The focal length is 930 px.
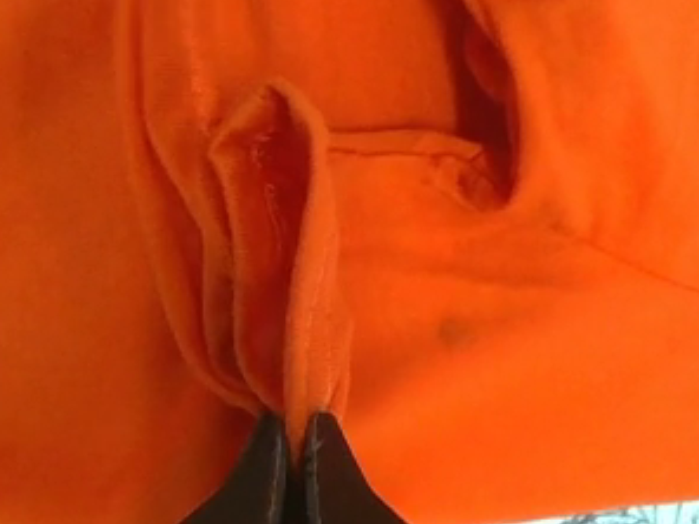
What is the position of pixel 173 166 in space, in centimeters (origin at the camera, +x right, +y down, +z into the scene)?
(-3.1, -1.7, 16.2)

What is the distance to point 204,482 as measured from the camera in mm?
179

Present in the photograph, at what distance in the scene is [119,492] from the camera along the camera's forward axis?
0.182 meters

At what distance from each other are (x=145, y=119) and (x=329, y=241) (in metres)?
0.043

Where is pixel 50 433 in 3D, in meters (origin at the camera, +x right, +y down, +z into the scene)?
(-0.060, 0.034, 0.181)

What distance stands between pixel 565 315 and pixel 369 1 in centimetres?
8.1

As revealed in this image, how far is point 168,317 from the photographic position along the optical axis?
6.60 inches

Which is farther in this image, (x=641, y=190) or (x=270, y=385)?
(x=641, y=190)

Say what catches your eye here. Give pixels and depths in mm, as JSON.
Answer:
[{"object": "bunched hem", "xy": [282, 274], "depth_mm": 154}]

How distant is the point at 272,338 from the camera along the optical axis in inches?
5.79

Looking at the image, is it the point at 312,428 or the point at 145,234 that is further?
the point at 145,234

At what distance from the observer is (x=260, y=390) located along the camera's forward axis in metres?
0.144

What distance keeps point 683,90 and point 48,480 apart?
15.1 cm

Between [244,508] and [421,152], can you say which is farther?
[421,152]

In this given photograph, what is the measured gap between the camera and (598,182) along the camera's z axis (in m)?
0.193

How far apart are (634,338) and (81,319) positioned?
125 millimetres

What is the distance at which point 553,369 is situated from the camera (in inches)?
8.39

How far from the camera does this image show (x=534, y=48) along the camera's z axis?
0.178 metres
